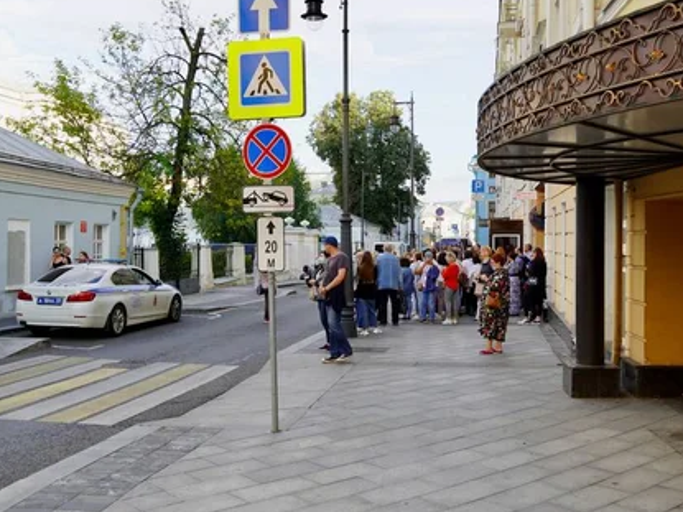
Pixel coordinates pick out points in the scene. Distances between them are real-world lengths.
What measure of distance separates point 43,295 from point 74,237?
292 inches

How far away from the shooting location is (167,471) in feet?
18.7

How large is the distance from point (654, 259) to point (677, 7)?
520 centimetres

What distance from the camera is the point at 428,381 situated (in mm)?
9441

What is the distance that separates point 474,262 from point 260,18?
13.0 meters

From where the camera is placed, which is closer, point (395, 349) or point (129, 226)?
point (395, 349)

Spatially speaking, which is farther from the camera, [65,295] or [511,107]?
[65,295]

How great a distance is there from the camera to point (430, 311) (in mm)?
17483

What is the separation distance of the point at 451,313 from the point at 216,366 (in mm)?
7285

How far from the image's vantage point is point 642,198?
815 centimetres

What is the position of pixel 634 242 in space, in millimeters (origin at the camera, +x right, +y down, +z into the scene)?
(3341, -150, 8478)

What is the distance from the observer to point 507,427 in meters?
6.95

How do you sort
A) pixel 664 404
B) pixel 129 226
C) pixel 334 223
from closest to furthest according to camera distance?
pixel 664 404
pixel 129 226
pixel 334 223

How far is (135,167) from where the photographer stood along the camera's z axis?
27050 mm

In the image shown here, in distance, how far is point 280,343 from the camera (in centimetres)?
1409

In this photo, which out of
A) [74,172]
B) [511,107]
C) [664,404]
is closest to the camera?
[511,107]

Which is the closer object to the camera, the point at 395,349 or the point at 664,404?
the point at 664,404

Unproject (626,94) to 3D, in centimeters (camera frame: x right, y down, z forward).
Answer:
(146, -83, 381)

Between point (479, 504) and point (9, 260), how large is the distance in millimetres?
16349

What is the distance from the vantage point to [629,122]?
4418 mm

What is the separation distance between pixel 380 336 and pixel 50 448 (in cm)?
871

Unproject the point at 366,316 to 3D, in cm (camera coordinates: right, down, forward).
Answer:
(50, 123, 1517)

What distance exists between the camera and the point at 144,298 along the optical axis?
16.1m
